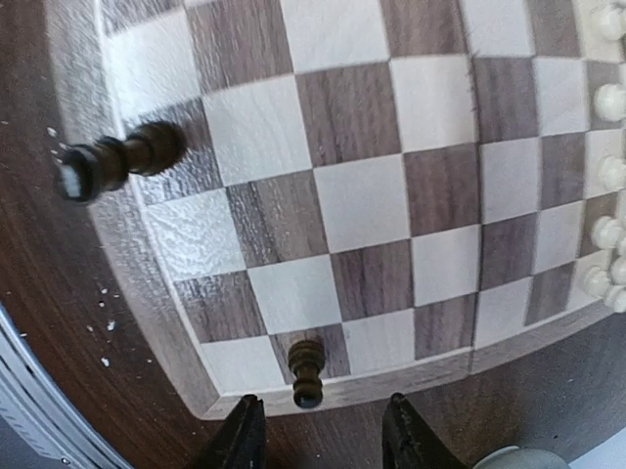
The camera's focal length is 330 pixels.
Before grasping, in my camera's picture, do I need to go up or down to point straight at the square checkered board @ (325,210)?

up

If the gripper moves 82 millimeters in the direction it points, is it still short of the square checkered board @ (325,210), or not?

no

